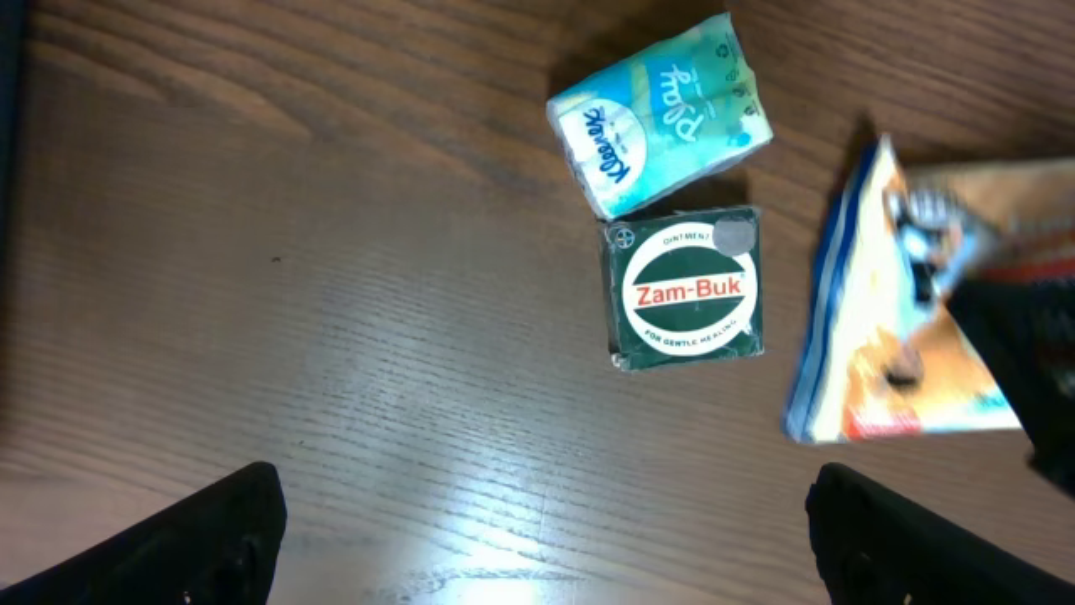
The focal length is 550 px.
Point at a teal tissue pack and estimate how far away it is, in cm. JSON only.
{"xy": [659, 120], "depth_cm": 20.2}
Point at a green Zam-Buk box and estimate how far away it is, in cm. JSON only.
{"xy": [681, 261], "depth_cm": 22.2}
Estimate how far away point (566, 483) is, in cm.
26.5
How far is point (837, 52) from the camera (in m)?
0.230
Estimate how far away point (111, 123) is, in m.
0.225
